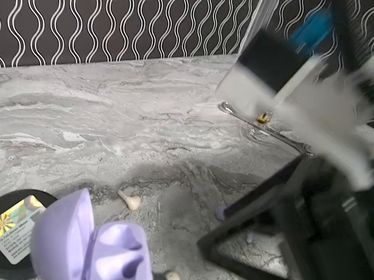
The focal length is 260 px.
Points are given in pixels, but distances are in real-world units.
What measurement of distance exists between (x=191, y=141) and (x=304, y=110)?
290 mm

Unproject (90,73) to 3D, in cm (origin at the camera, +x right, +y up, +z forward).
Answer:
(-20.1, 12.9, 51.8)

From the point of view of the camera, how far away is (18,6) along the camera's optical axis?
44.0 cm

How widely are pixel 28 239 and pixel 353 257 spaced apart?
0.23 metres

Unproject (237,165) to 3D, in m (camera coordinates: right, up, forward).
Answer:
(0.073, -0.036, 0.443)

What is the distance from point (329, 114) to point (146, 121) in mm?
323

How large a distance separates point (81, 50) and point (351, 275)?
0.59 metres

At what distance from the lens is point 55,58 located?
53.9cm

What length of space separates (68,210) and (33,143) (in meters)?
0.30

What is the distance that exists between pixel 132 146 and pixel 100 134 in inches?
2.08

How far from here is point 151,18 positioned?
65.6 cm

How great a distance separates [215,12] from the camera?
78.8cm

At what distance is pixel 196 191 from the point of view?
14.36 inches

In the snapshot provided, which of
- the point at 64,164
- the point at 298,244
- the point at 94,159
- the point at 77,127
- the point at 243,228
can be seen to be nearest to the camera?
the point at 298,244

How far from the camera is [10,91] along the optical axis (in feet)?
1.28

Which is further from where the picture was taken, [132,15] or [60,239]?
[132,15]

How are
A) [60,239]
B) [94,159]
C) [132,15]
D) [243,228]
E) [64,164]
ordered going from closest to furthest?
[60,239]
[243,228]
[64,164]
[94,159]
[132,15]

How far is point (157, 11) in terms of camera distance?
660mm

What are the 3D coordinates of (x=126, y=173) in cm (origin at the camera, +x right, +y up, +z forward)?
(-8.3, -4.2, 34.3)

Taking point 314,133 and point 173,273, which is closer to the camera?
point 314,133

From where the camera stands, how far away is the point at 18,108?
367mm

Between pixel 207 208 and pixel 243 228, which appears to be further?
pixel 207 208

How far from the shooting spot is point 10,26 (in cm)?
44.6
